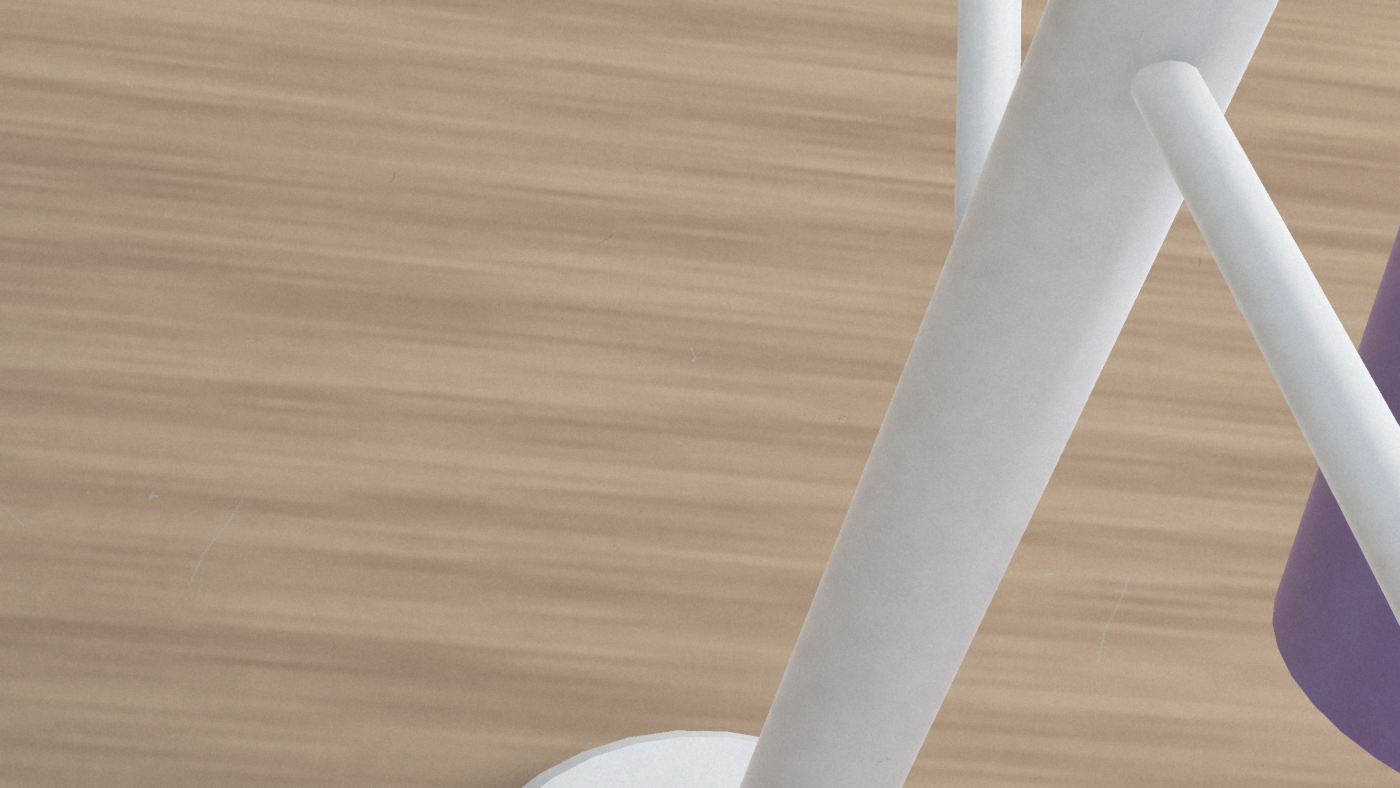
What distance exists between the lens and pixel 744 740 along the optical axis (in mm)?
533

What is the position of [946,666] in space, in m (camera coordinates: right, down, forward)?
(0.033, 0.037, 0.404)

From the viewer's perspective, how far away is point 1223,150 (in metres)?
0.287

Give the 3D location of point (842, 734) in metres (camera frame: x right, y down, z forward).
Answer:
(0.020, 0.047, 0.416)

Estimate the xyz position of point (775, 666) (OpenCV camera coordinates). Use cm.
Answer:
(1.4, 5.1, 56.0)

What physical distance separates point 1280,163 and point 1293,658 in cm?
27.4

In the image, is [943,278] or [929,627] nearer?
[943,278]

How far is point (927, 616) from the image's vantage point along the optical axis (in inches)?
15.37

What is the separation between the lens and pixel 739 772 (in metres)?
0.529

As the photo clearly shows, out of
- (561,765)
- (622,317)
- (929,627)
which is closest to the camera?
(929,627)

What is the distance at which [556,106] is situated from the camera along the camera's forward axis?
2.079 ft

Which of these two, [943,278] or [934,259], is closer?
[943,278]

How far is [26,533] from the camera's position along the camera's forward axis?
1.797ft

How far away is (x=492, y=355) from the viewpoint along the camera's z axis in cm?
59.1

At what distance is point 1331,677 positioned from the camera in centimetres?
39.8

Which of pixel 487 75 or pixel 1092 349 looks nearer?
pixel 1092 349

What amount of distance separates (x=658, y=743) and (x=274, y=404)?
0.105 metres

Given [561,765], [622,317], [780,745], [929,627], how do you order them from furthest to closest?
[622,317], [561,765], [780,745], [929,627]

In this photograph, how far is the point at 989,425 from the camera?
358 mm

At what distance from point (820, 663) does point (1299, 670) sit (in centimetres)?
6.5

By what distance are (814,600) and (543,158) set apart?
23.2cm

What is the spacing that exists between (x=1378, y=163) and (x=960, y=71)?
30.3 cm

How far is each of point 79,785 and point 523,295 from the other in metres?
0.140
